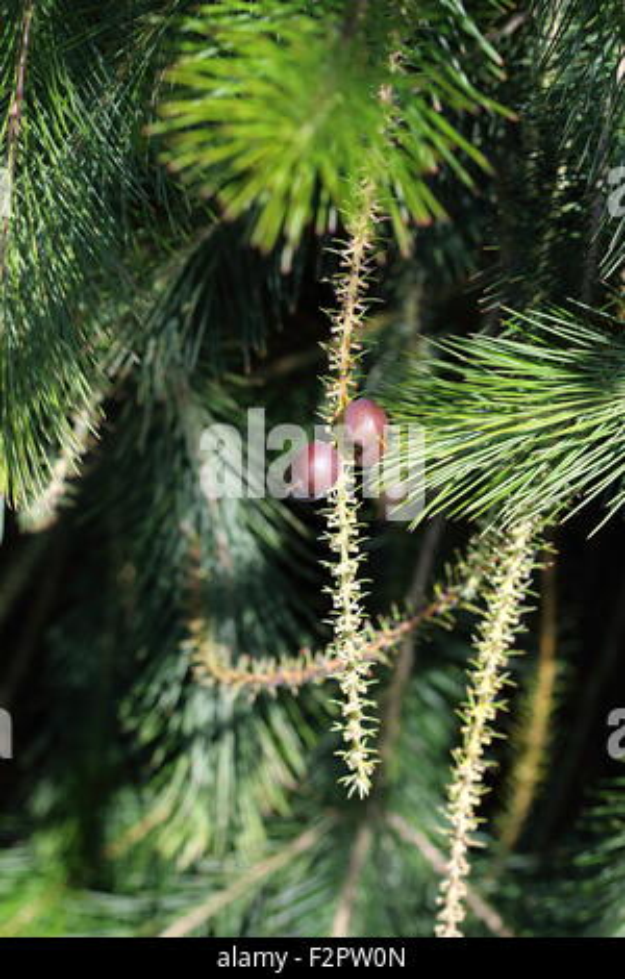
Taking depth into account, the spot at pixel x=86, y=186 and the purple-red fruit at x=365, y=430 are 9.1 cm apart.
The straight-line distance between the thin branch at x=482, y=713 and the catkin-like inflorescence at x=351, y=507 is 6.1 cm.
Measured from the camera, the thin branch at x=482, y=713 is 36.8 cm away.
